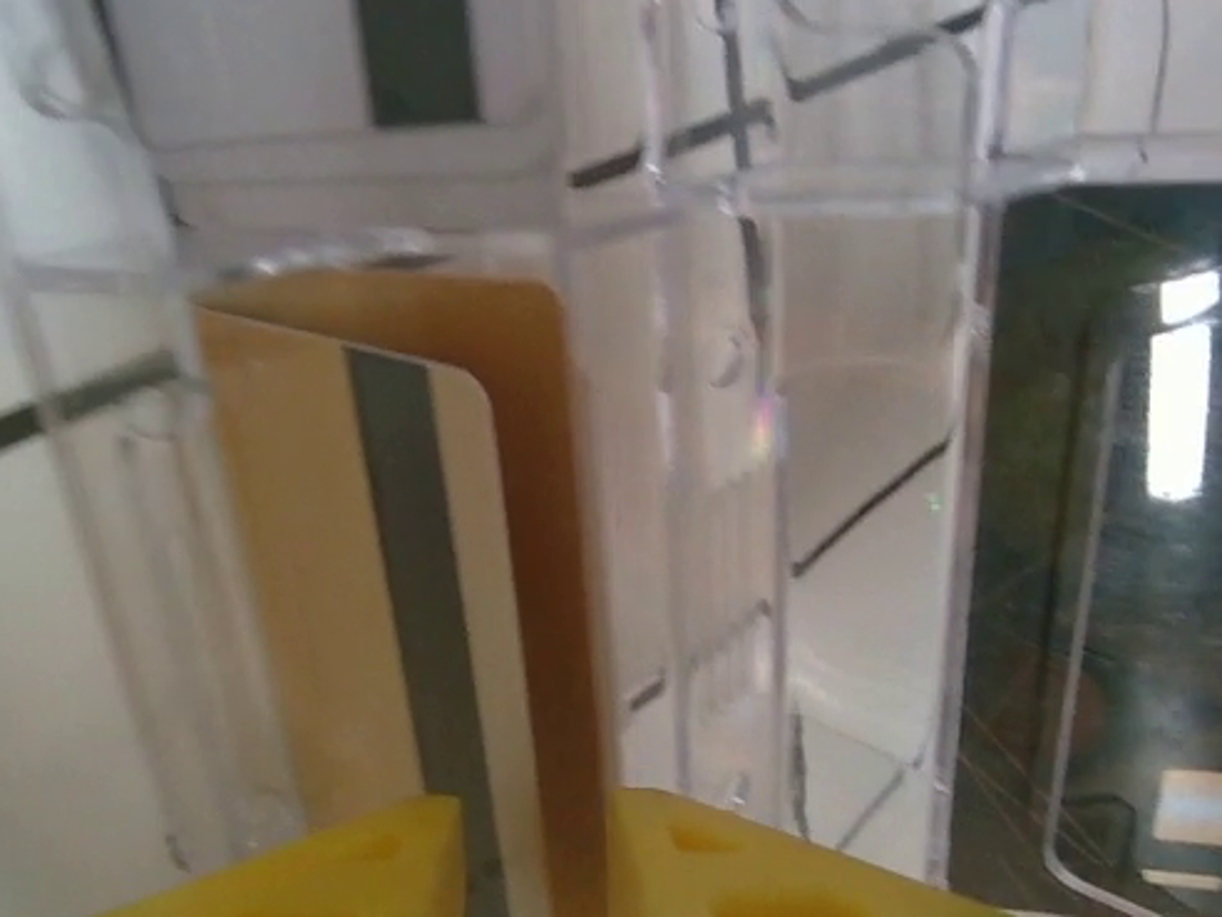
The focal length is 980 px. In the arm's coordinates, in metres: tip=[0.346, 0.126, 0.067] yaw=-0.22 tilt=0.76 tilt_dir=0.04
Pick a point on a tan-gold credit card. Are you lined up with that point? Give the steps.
Tan-gold credit card: pixel (393, 595)
Going straight down, the gripper lands at: (464, 797)
Offset right in the image ≈ -0.001 m
Offset up in the image ≈ 0.020 m
Image right, in the arm's axes = (cos(yaw), sin(yaw)) = (cos(-0.22), sin(-0.22)) = (0.976, -0.218)
Image up, in the arm's axes = (-sin(yaw), cos(yaw)) = (0.218, 0.976)
Move = offset right × image right + offset up × image up = -0.001 × (0.976, -0.218) + 0.020 × (0.218, 0.976) = (0.003, 0.020) m
Goal = tip + move = (0.346, 0.126) + (0.003, 0.020) = (0.349, 0.146) m
Length of the move = √(0.003² + 0.020²) = 0.02022 m
Lined up (within 0.02 m)? 0.02022 ≥ 0.02, so no
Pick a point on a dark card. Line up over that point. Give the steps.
Dark card: pixel (1123, 547)
Going straight down, the gripper lands at: (464, 797)
Offset right in the image ≈ 0.056 m
Offset up in the image ≈ 0.023 m
Image right, in the arm's axes = (cos(yaw), sin(yaw)) = (cos(-0.22), sin(-0.22)) = (0.976, -0.218)
Image up, in the arm's axes = (-sin(yaw), cos(yaw)) = (0.218, 0.976)
Move = offset right × image right + offset up × image up = 0.056 × (0.976, -0.218) + 0.023 × (0.218, 0.976) = (0.060, 0.010) m
Goal = tip + move = (0.346, 0.126) + (0.060, 0.010) = (0.406, 0.136) m
Length of the move = √(0.060² + 0.010²) = 0.061 m
Already lined up (within 0.02 m)? 0.061 ≥ 0.02, so no
